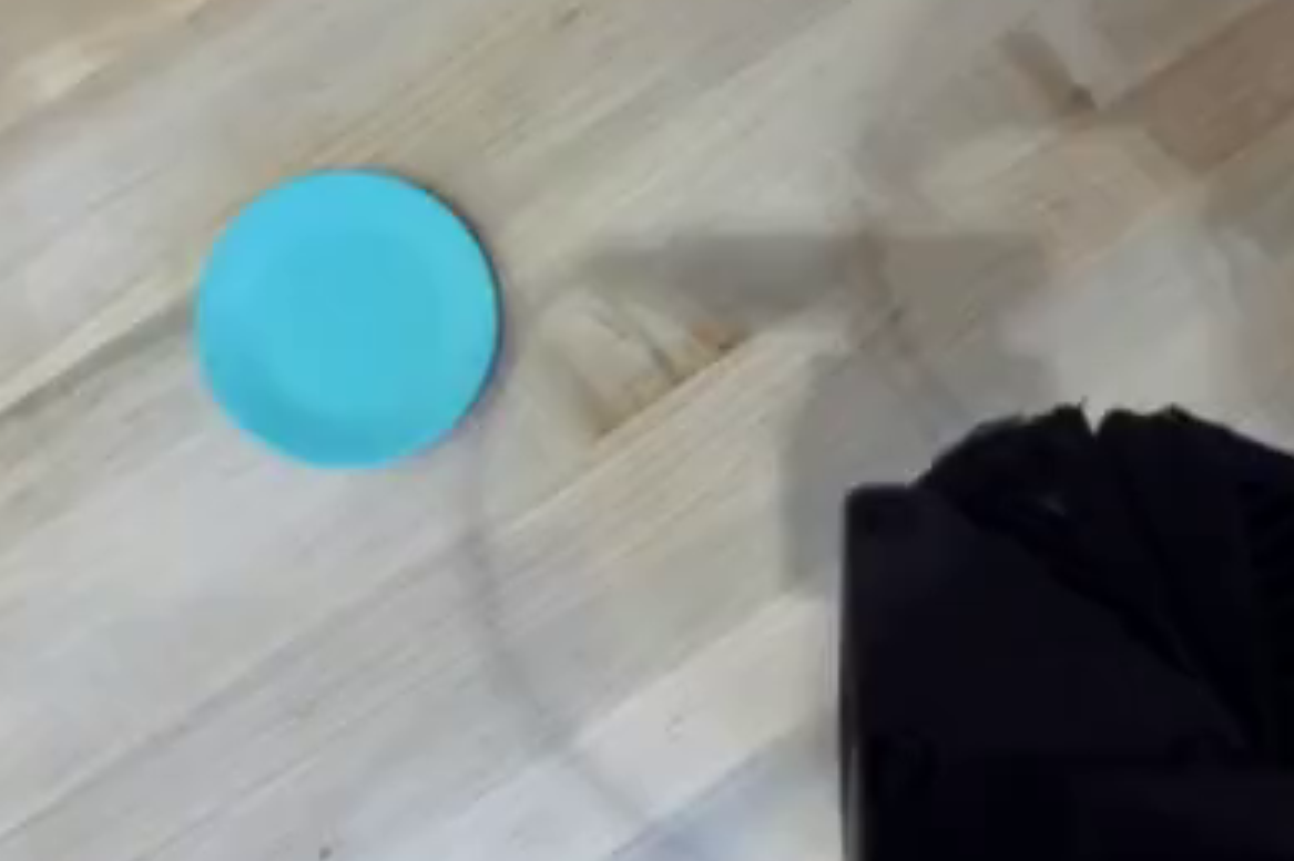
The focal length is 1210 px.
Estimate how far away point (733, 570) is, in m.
0.48
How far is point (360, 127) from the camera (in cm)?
47.7
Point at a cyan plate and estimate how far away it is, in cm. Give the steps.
Position in the image: (347, 317)
Edges: (194, 319), (503, 319)
Span in the image = 503 − 194 = 309 px
Actual span ≈ 11.9 cm
Distance from the camera = focal length × actual span / span in the image = 1210 × 11.9 / 309 = 46.6 cm
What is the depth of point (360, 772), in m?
0.47
